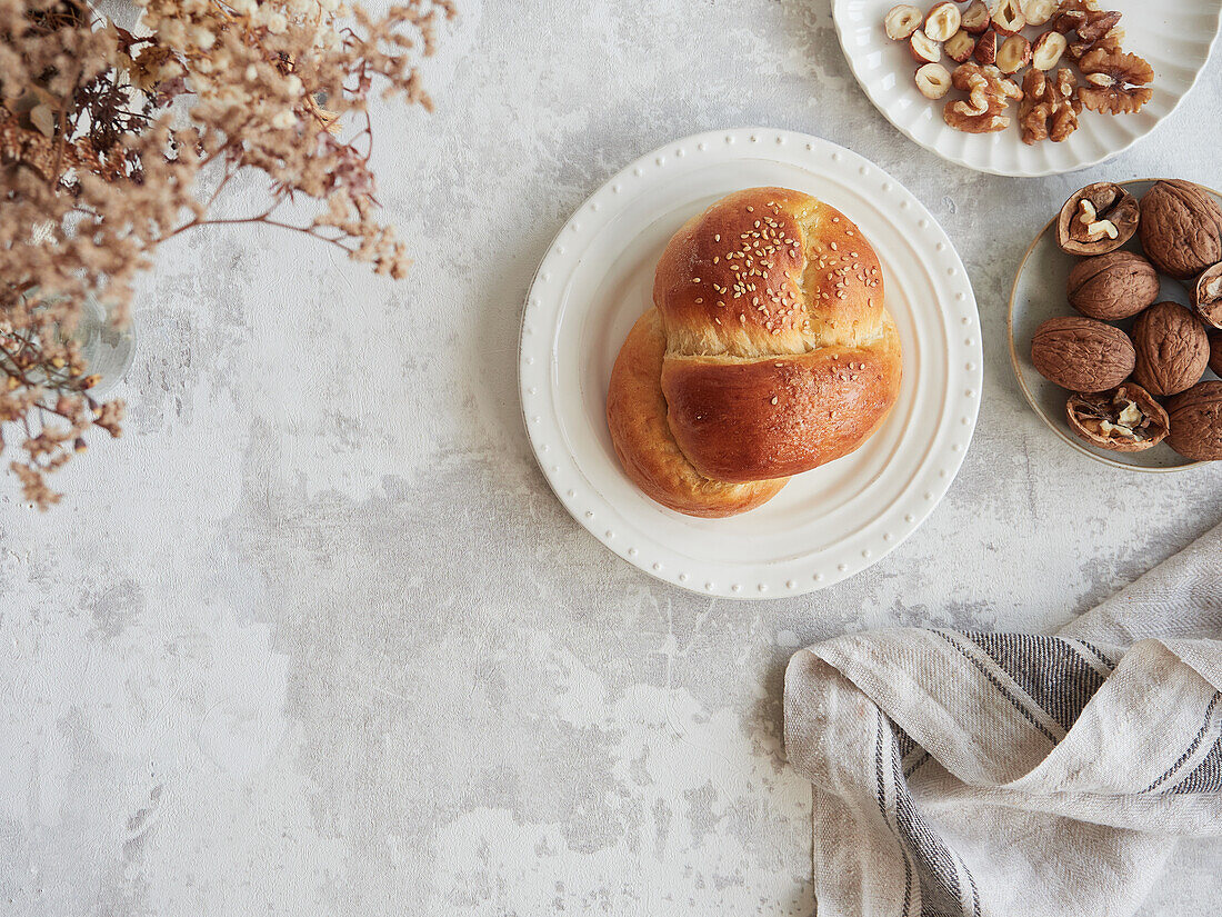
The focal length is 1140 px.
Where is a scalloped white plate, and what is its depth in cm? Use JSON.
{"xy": [815, 499], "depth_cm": 49.2}
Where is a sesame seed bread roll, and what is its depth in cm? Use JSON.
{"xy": [754, 355], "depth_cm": 43.5}
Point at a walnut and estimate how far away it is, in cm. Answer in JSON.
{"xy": [1119, 418], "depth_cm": 48.3}
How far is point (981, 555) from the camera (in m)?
0.513
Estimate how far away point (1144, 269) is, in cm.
47.7
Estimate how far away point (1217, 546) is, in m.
0.503
